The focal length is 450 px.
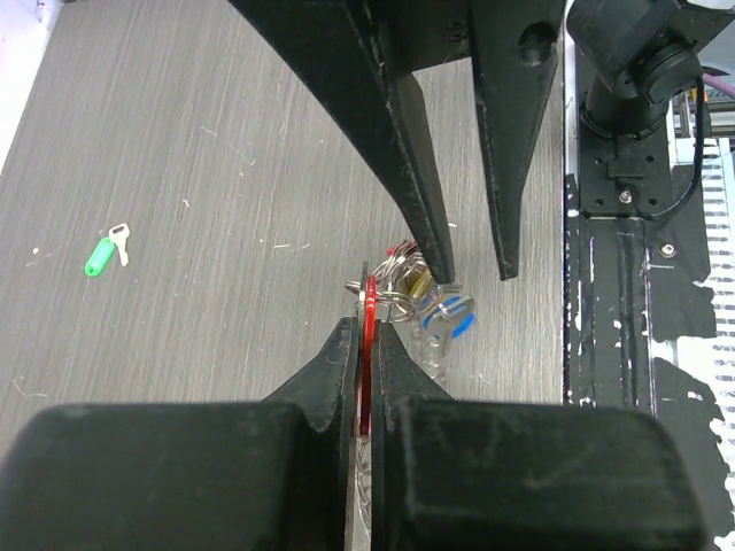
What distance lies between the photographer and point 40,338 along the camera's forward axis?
1.652 ft

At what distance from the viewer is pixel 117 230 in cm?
51.9

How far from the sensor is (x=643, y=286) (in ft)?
1.178

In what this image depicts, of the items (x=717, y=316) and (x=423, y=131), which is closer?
(x=423, y=131)

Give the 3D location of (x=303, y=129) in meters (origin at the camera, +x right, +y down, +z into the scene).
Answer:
(-0.070, -0.163, 0.493)

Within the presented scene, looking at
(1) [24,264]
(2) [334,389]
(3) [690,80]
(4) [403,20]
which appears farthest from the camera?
(1) [24,264]

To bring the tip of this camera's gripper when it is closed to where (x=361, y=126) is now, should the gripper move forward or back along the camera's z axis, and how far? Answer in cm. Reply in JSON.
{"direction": "back", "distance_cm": 3.2}

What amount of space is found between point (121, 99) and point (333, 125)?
1.017 ft

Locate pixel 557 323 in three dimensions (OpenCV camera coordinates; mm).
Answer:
(156, 37, 369)

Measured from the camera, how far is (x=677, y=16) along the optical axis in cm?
26.3

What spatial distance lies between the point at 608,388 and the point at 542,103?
30.5 cm

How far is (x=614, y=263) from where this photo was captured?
14.57 inches

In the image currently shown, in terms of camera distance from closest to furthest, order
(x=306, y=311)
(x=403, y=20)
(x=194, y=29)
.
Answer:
(x=403, y=20)
(x=306, y=311)
(x=194, y=29)

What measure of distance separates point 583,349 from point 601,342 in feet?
0.046

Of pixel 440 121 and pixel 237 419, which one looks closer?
pixel 237 419

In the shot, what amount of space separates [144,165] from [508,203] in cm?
52.4

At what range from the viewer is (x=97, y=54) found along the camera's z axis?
62.1cm

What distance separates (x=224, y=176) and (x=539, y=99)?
0.449 meters

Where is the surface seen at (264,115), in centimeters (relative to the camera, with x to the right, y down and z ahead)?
(-11.8, -18.6, 51.3)

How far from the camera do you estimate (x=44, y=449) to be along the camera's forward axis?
32 millimetres

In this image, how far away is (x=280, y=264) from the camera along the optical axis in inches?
17.77

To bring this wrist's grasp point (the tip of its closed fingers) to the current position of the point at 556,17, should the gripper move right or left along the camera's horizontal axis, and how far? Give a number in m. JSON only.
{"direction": "right", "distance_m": 0.042}

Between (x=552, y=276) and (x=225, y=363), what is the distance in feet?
1.024

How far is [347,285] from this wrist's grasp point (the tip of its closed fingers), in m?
0.261

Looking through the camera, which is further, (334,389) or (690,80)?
(690,80)

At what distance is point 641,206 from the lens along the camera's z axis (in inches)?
14.63

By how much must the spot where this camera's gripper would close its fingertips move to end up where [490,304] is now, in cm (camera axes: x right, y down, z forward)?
(10.8, 0.6, 23.8)
